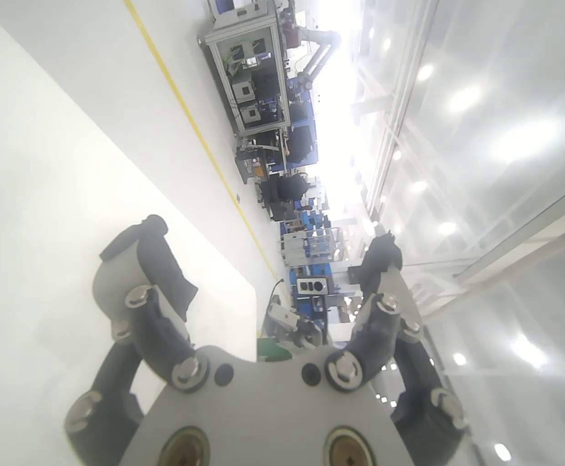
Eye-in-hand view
Between pixel <502, 431> and pixel <223, 191>, which is nearer the lens? pixel <223, 191>
Between pixel <145, 281> and pixel <504, 357>, which is nearer the lens? pixel <145, 281>
Between pixel <103, 39> and pixel <351, 245>, which is nearer the lens? pixel <103, 39>
What's the length of the vector from pixel <504, 357> to pixel <502, 431> (metres)? 1.36 metres
